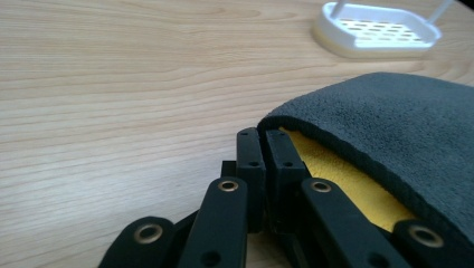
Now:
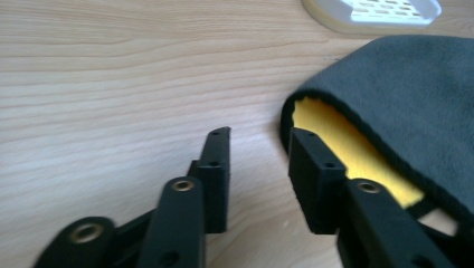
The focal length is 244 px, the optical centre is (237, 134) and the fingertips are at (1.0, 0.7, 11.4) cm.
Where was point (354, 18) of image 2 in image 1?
[359, 45]
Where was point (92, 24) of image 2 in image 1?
[148, 58]
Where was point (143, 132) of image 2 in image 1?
[189, 135]
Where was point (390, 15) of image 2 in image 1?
[392, 41]
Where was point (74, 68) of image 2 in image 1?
[137, 90]
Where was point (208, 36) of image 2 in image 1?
[235, 64]
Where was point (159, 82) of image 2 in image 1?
[199, 98]
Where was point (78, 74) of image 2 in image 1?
[140, 94]
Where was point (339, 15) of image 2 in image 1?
[344, 43]
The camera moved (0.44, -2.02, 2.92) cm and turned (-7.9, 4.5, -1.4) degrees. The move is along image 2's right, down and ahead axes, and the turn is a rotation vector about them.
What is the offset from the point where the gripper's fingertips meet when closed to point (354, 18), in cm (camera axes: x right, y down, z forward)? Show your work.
Match in image 1: (359, 45)
Lens distortion: small
With the camera's turn undone = (359, 45) rotated by (7.9, -4.5, 1.4) degrees = (345, 12)
Shift in x = 345 - 354 = -9 px, too small to triangulate
Depth by eye ≈ 21.1 cm
Right of the camera ≈ 10.3 cm
Down from the camera ≈ -10.2 cm
From the fingertips = (right, down, depth) - fingertips = (10.3, -10.2, 21.1) - (1.0, 0.7, 11.4) = (9.3, -10.9, 9.7) cm
Would closing now pinch that exact spot? no
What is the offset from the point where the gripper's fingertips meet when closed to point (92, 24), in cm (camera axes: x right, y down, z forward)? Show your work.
Match in image 1: (148, 58)
Lens distortion: small
With the camera's turn undone = (148, 58) rotated by (7.9, -4.5, 1.4) degrees = (122, 13)
Shift in x = 122 - 92 = 30 px
Pixels from centre = 122 - 237 = -115 px
Depth = (focal length * move right - pixels from centre * move ahead) / shift = (244 * 0.44 - (-115) * 2.92) / 30 = (107.36 - (-335.8)) / 30 = 443.16 / 30 = 14.8 cm
Right of the camera ≈ -8.9 cm
Down from the camera ≈ -6.8 cm
From the fingertips = (right, down, depth) - fingertips = (-8.9, -6.8, 14.8) - (1.0, 0.7, 11.4) = (-9.9, -7.5, 3.4) cm
Would closing now pinch that exact spot? no
